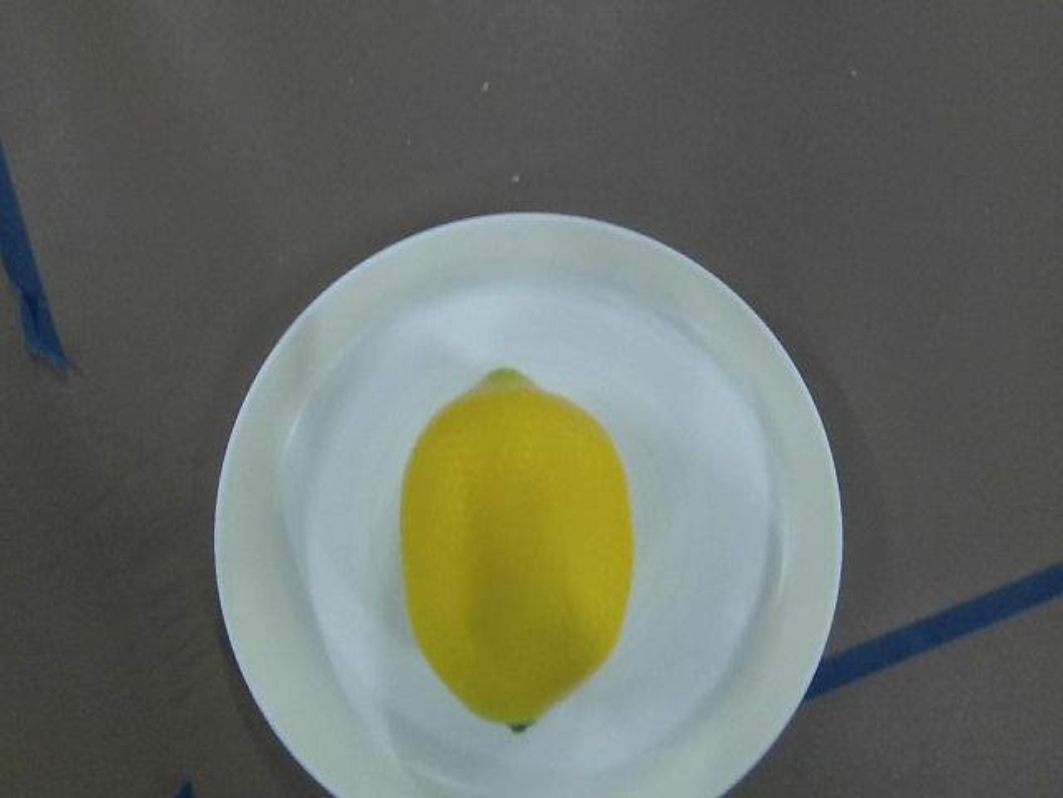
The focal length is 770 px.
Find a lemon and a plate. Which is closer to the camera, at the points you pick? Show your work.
Lemon: pixel (510, 605), depth ≈ 20.3 cm
Plate: pixel (588, 306), depth ≈ 24.8 cm
Comparison: 20.3 < 24.8
Closer to the camera: lemon
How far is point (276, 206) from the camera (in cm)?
25.3
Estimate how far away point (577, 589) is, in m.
0.21
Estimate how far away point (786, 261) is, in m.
0.26
